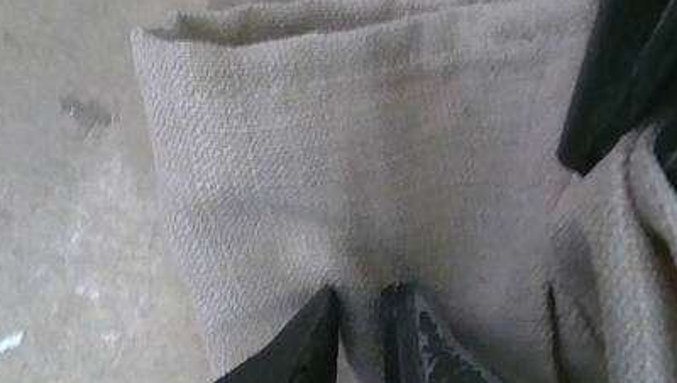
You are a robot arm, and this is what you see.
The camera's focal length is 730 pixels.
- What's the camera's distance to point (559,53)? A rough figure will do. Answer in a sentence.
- The range from the camera to point (559,53) is 0.14 m.
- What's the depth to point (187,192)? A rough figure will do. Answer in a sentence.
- Measured from the camera, point (187,192) is 0.15 m away.
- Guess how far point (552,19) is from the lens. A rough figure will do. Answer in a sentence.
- Looking through the camera, point (552,19) is about 0.14 m away.
